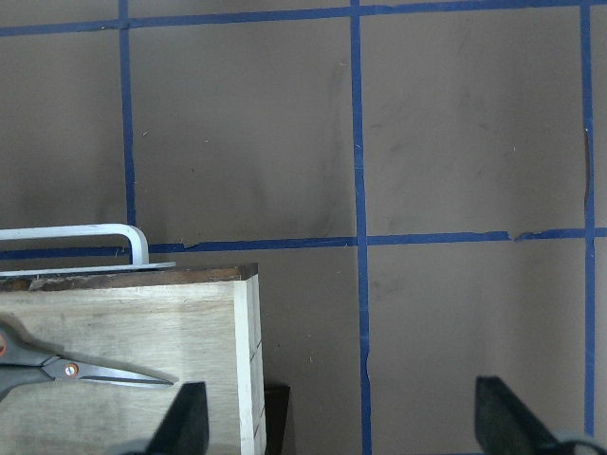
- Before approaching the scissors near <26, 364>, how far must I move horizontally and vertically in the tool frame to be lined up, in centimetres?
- Left: 23.3 cm, down: 6.8 cm.
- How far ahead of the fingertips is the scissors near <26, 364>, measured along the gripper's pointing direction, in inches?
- 6.9 in.
